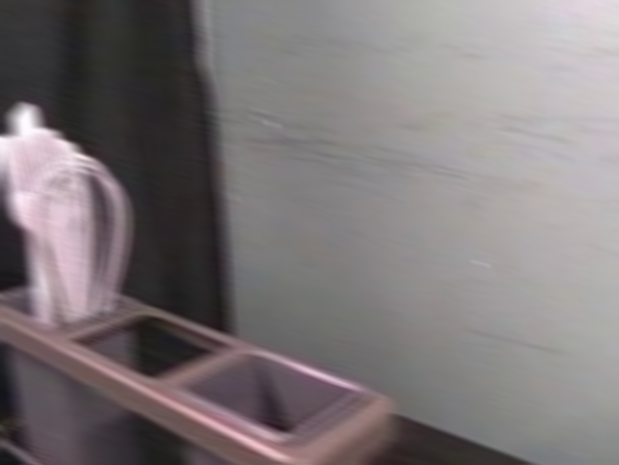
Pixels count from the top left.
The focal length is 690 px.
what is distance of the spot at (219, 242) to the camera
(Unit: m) 1.052
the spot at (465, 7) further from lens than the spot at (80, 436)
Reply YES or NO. YES
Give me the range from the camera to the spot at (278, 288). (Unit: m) 1.029
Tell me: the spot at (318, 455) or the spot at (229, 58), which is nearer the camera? spot at (318, 455)
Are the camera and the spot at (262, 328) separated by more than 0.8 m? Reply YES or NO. YES
